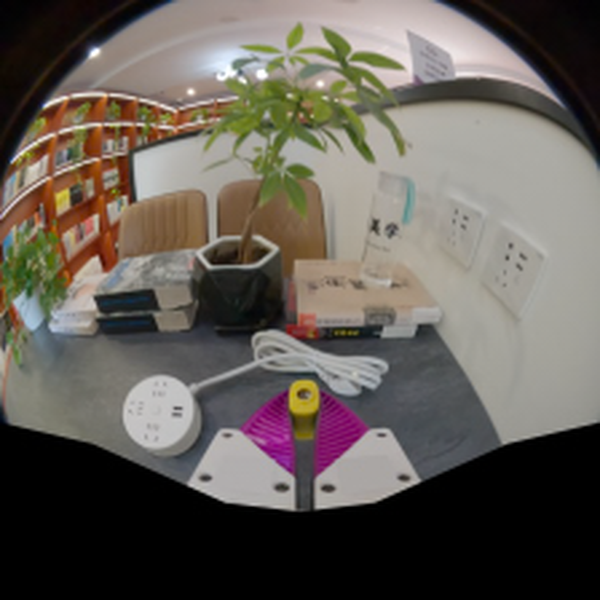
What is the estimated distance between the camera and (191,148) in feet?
3.371

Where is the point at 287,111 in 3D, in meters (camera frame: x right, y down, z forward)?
(-0.017, -0.249, 0.234)

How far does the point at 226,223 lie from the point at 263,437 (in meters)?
0.821

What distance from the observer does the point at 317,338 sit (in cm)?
34.5

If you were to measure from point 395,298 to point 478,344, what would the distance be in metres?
0.156

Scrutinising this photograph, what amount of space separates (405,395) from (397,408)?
2.5 cm

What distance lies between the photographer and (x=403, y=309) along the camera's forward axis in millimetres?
335

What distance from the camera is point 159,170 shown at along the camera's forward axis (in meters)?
1.053

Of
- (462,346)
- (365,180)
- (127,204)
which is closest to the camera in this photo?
(462,346)

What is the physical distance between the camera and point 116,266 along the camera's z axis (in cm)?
36.2

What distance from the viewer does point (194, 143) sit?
39.85 inches

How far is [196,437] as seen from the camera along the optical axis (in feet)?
0.678

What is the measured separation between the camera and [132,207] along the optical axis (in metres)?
0.684

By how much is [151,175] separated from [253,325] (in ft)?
4.465

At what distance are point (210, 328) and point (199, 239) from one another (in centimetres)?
52.9

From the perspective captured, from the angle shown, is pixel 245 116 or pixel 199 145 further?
pixel 199 145

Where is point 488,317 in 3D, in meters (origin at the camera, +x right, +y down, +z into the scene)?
(0.254, 0.024, 0.238)

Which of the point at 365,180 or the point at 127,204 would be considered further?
the point at 127,204

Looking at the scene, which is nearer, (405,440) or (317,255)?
(405,440)

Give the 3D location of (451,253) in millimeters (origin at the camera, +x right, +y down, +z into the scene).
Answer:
(237, -72, 308)

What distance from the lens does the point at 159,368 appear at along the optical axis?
286 mm

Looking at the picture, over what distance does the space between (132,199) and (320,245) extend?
1247 mm

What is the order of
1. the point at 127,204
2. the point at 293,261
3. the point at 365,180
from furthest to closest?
the point at 127,204 > the point at 293,261 > the point at 365,180
